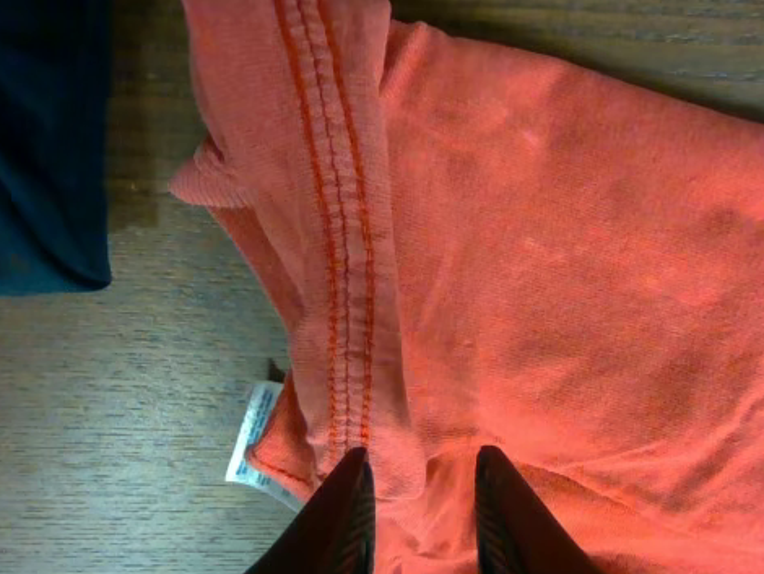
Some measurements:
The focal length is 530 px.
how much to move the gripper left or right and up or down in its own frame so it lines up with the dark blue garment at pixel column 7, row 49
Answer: 7.3 centimetres to the left; 6.9 centimetres up.
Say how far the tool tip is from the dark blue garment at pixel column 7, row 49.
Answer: Approximately 10.5 centimetres.
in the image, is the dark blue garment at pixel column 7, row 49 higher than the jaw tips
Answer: Yes.
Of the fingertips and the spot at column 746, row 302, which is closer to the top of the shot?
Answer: The spot at column 746, row 302.
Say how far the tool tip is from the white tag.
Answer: Approximately 7.8 centimetres.
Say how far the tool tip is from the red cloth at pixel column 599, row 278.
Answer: Approximately 7.2 centimetres.
